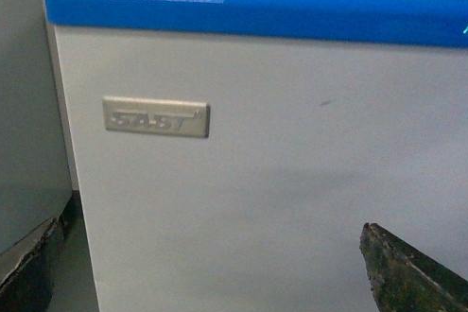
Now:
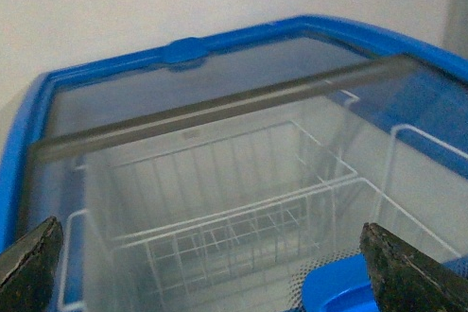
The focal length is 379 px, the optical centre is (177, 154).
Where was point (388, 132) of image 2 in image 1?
out of view
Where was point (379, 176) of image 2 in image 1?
out of view
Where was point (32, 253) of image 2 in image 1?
on the gripper
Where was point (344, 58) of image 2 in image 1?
out of view
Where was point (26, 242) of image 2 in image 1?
on the gripper
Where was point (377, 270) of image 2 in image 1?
on the gripper
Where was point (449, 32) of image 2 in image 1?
out of view
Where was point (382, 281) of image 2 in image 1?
on the gripper
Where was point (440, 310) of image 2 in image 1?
on the gripper
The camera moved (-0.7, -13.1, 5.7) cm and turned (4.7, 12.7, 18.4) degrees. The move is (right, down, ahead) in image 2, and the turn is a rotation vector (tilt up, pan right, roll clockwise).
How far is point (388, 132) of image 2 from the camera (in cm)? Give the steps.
Match in image 1: out of view, so can't triangulate
Depth ~ 51.9 cm
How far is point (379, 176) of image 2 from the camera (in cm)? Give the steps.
Match in image 1: out of view, so can't triangulate
Depth ~ 55.0 cm
